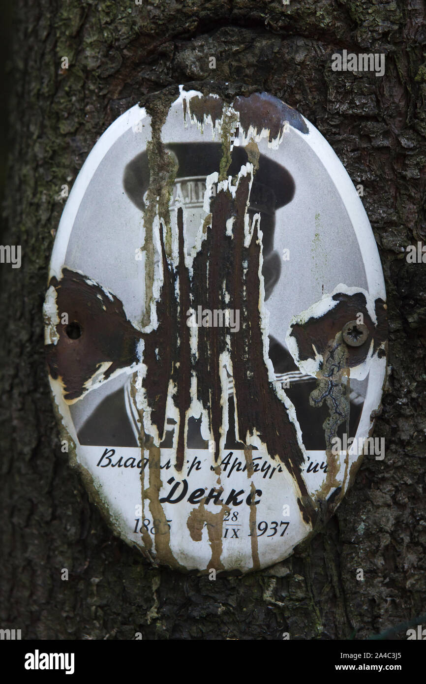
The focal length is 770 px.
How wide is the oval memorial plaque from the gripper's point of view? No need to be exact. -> 17 cm
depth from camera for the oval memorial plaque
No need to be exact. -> 39 cm
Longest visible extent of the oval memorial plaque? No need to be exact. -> 24 cm
